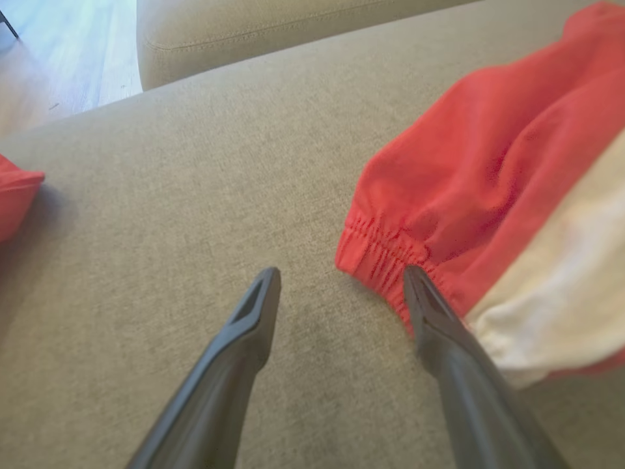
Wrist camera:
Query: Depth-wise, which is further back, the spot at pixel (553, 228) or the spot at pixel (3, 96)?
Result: the spot at pixel (3, 96)
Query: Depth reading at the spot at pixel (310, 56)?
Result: 24.2 cm
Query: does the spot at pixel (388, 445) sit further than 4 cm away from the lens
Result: yes
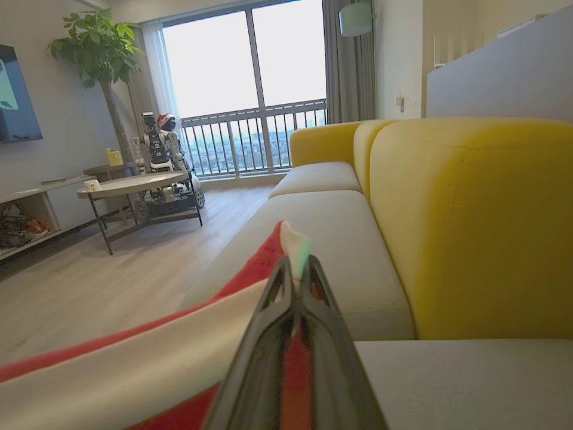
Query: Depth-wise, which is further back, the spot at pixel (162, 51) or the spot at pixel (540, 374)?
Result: the spot at pixel (162, 51)
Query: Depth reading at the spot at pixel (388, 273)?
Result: 71.4 cm
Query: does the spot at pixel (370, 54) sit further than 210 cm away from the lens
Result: yes
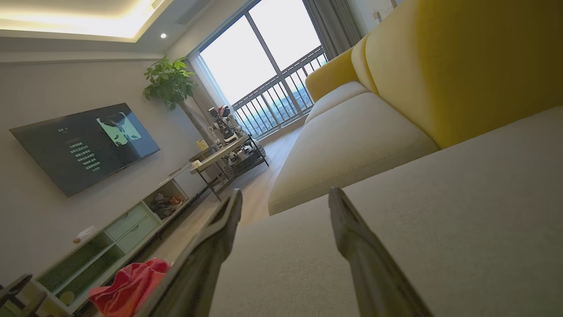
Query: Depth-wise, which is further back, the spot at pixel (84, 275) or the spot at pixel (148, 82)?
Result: the spot at pixel (148, 82)
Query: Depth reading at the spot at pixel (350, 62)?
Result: 249.0 cm
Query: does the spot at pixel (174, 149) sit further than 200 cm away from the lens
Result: yes
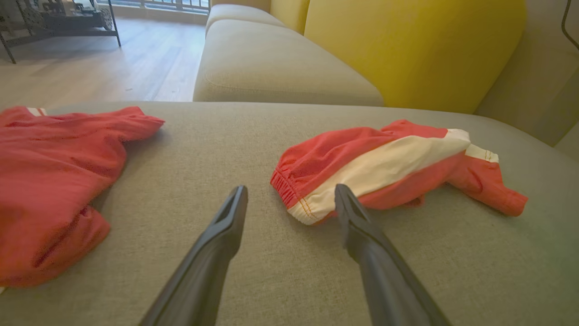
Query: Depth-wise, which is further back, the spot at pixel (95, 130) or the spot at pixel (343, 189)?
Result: the spot at pixel (95, 130)
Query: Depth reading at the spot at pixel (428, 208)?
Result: 23.3 cm
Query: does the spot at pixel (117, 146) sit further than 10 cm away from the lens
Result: yes
